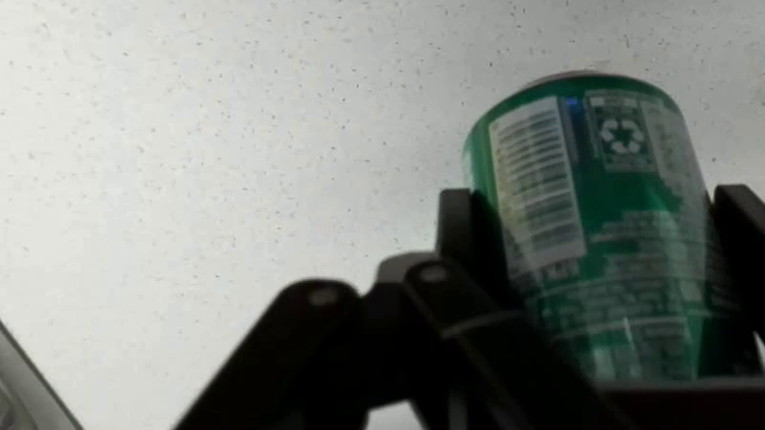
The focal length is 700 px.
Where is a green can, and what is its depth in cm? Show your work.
Pixel: (605, 215)
Edge pixels: (506, 270), (707, 207)
Apparent span = √((707 - 506)² + (270 - 207)²) = 211 px
True span ≈ 4.4 cm
Distance from the camera = focal length × true span / apparent span = 700 × 4.4 / 211 = 14.6 cm
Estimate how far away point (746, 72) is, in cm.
52.3
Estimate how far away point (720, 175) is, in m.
0.57
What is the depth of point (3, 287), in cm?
58.5
